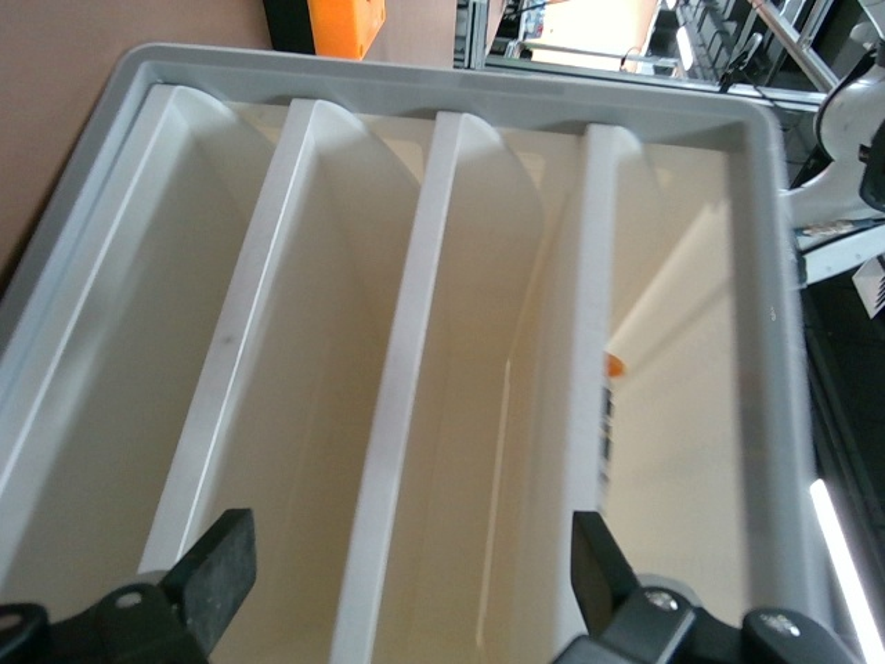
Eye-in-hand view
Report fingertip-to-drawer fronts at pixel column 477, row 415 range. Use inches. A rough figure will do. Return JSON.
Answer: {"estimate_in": 13}
